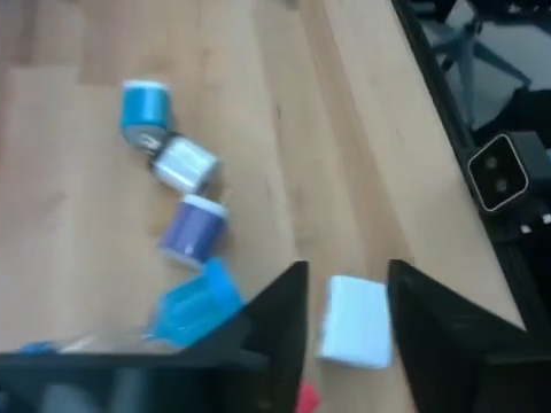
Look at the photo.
Estimate the straight-line distance from the gripper tips to the white plug block. Answer in inches.
Answer: around 4.1 inches
